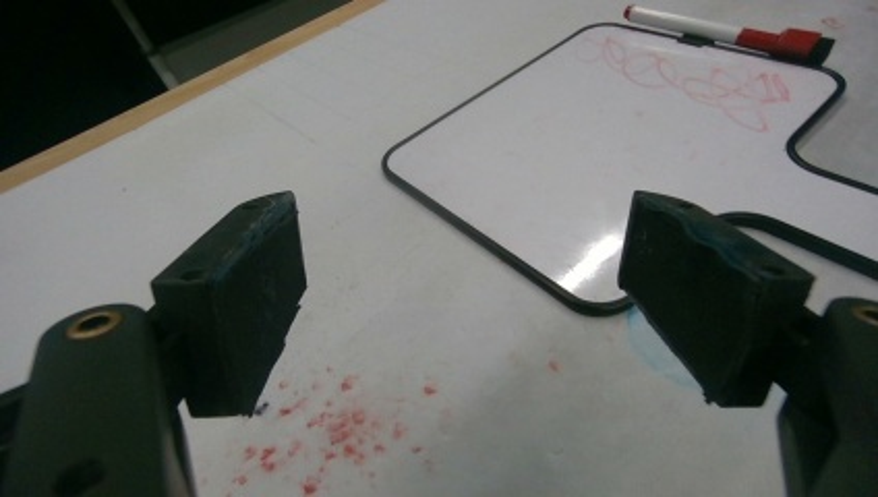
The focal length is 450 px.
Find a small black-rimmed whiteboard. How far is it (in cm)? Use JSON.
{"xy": [638, 110], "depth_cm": 24.6}
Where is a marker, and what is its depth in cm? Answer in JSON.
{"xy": [802, 46], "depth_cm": 24.3}
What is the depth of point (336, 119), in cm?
30.6
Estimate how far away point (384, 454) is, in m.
0.152
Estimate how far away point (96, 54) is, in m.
1.351
